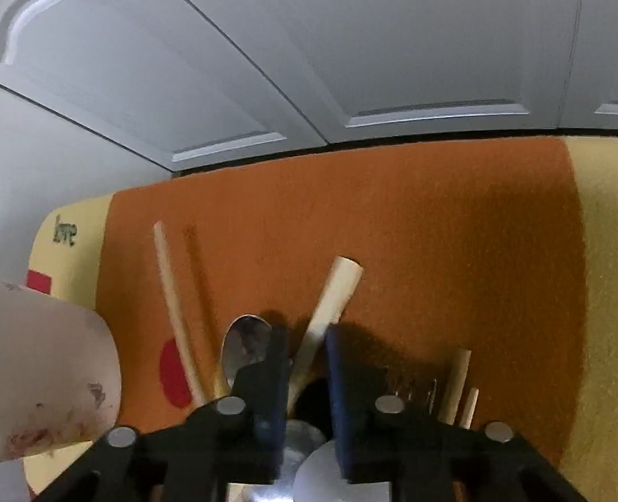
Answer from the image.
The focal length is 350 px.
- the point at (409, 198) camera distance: 12.5 centimeters
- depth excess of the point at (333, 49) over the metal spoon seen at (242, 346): 28.2 centimeters
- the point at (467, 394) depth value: 10.2 centimeters
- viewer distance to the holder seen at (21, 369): 12.0 centimeters
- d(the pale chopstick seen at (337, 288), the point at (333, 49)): 40.3 centimeters
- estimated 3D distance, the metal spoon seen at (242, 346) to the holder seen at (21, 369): 11.2 centimeters
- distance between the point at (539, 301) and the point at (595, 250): 2.7 centimeters
